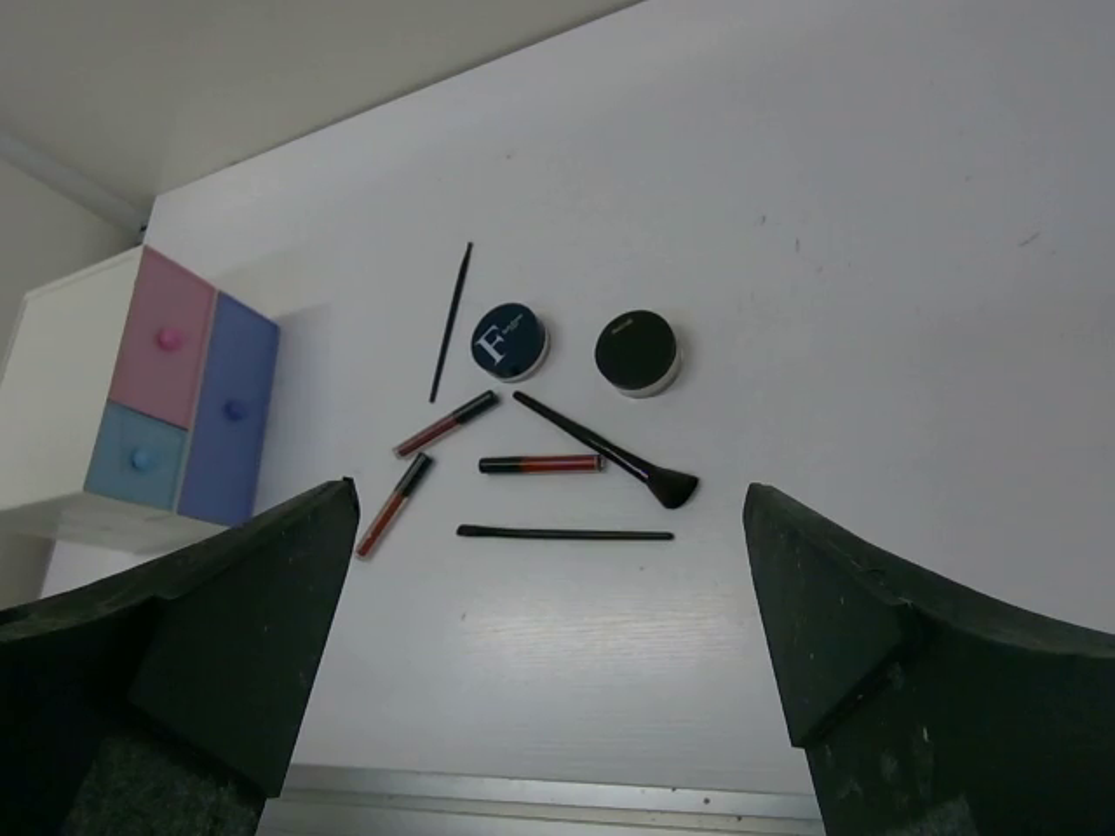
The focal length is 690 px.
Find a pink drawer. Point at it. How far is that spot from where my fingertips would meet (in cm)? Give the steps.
Where the fingertips would meet: at (545, 500), depth: about 14.9 cm
Pink drawer: at (157, 375), depth: about 58.8 cm
Forward = object depth - fingertip depth = 58.8 - 14.9 = 43.9 cm
Right of the fingertips: about -35.5 cm
Down from the fingertips: about -5.2 cm
Distance = sqrt(forward^2 + right^2 + down^2) = sqrt(43.9^2 + (-35.5)^2 + (-5.2)^2) = 56.7 cm
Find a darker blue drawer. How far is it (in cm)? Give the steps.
Position in the image: (227, 443)
Edge pixels: (199, 405), (266, 417)
Size in pixels = sqrt((266 - 199)^2 + (417 - 405)^2) = 68 px
Actual size: about 6.8 cm
Distance = focal length * actual size / size in pixels = 690 * 6.8 / 68 = 69.0 cm
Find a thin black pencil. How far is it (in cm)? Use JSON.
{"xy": [462, 270], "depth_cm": 64.7}
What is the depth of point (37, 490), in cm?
53.3
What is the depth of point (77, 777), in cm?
6.9
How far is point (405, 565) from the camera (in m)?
0.56
